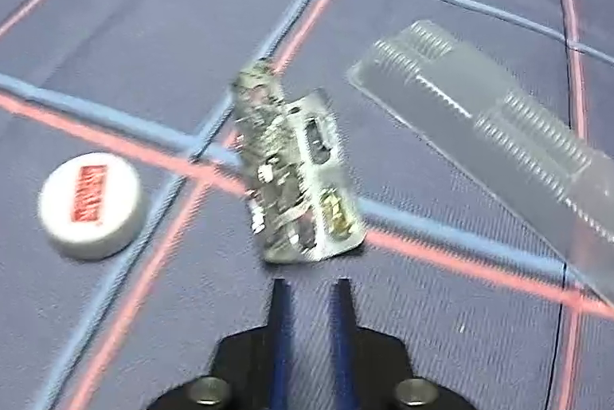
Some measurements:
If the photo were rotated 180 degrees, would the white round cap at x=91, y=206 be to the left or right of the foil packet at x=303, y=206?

right

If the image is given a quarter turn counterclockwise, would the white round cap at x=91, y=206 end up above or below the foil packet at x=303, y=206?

below

